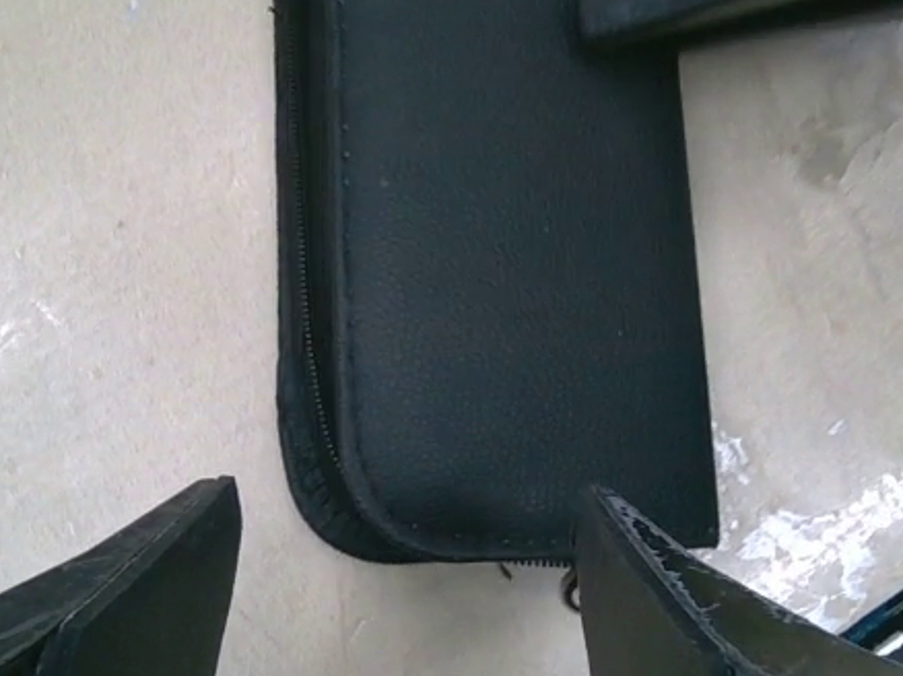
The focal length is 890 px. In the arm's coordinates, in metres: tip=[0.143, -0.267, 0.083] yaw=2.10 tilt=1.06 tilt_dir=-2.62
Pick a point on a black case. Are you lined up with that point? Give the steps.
Black case: pixel (493, 330)
Going straight down, the gripper lands at: (409, 515)
Gap right in the picture ≈ 0.018 m
Gap up in the picture ≈ 0.042 m
Picture right, in the arm's axes = (cos(yaw), sin(yaw)) = (cos(2.10), sin(2.10)) = (-0.505, 0.863)
Picture up, in the arm's axes = (-sin(yaw), cos(yaw)) = (-0.863, -0.505)
Move = gap right * picture right + gap up * picture up = 0.018 * (-0.505, 0.863) + 0.042 * (-0.863, -0.505) = (-0.045, -0.006) m
Target = tip + move = (0.143, -0.267) + (-0.045, -0.006) = (0.098, -0.273) m
Distance to move = sqrt((-0.045)^2 + (-0.006)^2) = 0.045 m
Lined up (within 0.02 m)? 0.045 >= 0.02, so no
